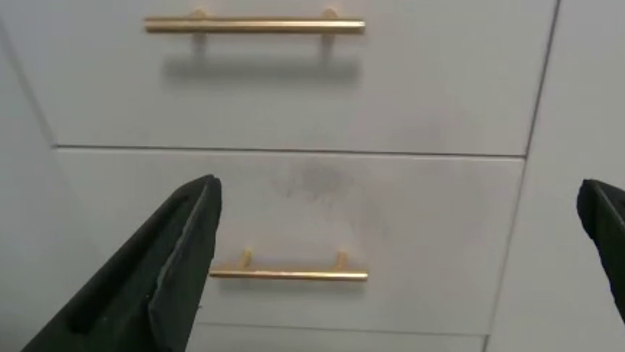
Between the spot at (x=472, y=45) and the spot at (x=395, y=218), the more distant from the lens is the spot at (x=395, y=218).
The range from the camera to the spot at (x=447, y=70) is 35 cm.
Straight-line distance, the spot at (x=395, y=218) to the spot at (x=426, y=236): 4 cm.
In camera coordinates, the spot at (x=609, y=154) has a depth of 37 cm.
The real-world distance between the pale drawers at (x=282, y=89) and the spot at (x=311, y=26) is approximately 6 cm.
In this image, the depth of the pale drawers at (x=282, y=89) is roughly 38 cm.
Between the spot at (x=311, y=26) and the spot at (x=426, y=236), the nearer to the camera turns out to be the spot at (x=311, y=26).
